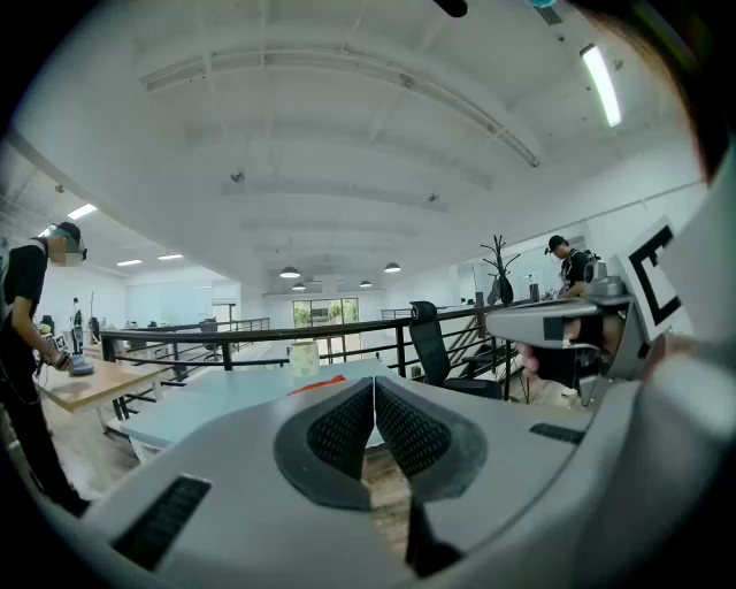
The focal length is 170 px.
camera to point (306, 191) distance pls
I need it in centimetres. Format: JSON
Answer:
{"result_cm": 325.3}
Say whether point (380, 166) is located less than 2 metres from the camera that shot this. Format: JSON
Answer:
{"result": false}
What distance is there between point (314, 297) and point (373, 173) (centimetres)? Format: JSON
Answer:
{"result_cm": 465.3}
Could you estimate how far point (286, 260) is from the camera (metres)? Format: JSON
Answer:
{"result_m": 5.756}
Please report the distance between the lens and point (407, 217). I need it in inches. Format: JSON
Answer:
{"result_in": 178.0}
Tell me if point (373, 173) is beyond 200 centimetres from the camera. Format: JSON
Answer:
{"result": true}
